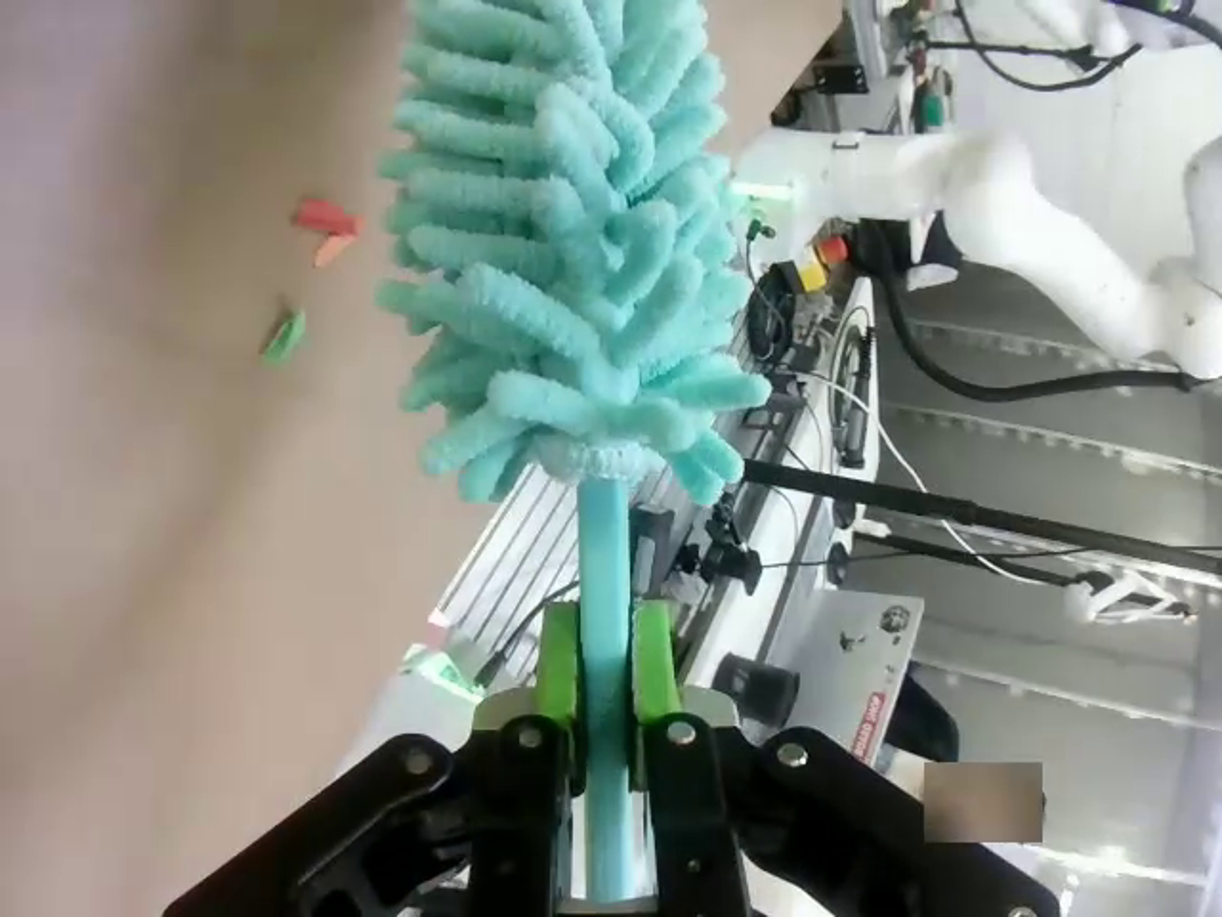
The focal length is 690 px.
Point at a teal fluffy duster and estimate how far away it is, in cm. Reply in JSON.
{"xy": [562, 209], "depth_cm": 10.6}
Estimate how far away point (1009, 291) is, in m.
3.399
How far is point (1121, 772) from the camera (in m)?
1.986
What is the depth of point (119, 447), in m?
0.199
